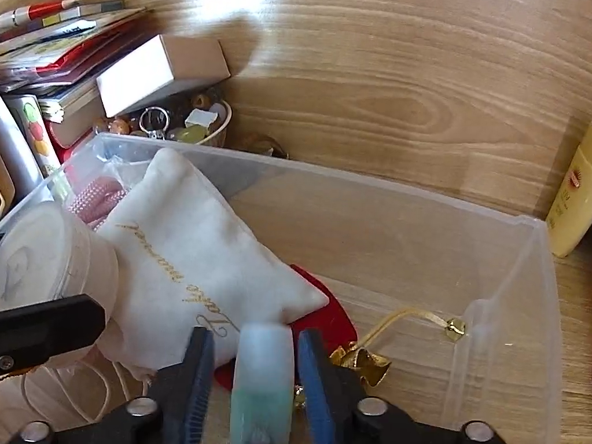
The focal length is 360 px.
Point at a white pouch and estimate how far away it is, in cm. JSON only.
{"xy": [192, 265], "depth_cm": 15.3}
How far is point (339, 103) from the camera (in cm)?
24.6
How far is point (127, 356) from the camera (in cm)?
13.5
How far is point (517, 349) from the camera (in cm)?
14.7
